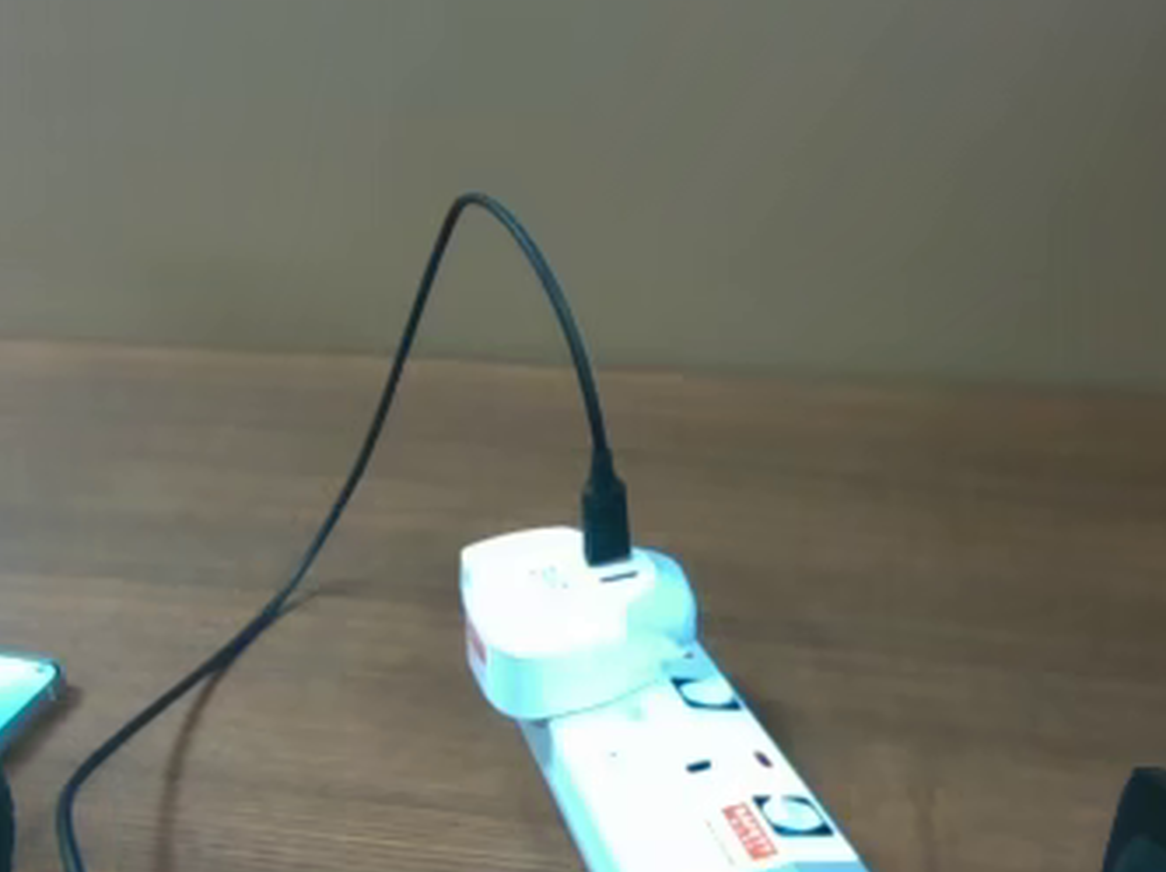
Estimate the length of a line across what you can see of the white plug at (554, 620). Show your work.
True size ≈ 7.0 cm
Endpoints: (468, 638), (691, 593)
Size in pixels = √((691 − 468)² + (638 − 593)²) = 227 px
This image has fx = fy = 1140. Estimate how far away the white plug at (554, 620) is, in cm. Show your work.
Distance from the camera = focal length × true size ÷ size in pixels = 1140 × 7.0 ÷ 227 = 35.2 cm
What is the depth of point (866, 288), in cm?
61.6
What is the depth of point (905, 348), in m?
0.629
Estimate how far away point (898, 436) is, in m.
0.570
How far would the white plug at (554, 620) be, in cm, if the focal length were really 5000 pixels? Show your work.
Distance from the camera = focal length × true size ÷ size in pixels = 5000 × 7.0 ÷ 227 = 154.2 cm
